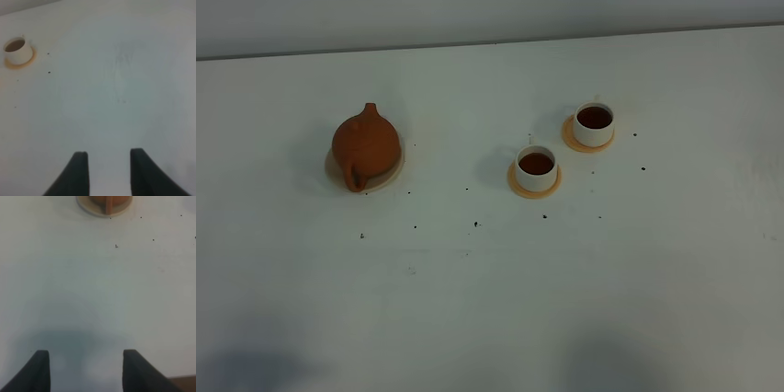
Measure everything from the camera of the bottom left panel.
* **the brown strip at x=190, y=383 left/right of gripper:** right
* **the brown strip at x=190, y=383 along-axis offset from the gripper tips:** 4.4 inches
